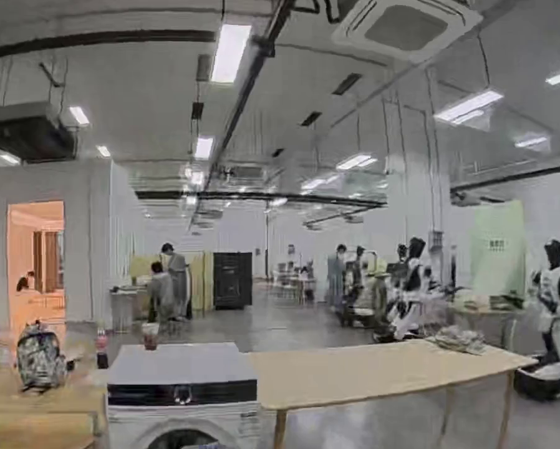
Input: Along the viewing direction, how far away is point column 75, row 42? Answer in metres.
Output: around 3.209 metres
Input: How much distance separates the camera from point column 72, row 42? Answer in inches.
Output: around 125.5 inches
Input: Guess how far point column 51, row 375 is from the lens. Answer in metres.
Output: around 1.184 metres
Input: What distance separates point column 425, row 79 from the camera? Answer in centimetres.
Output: around 683.3 centimetres
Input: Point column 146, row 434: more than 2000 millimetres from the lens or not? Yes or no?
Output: no
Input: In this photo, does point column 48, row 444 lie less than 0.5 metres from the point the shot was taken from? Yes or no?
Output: no
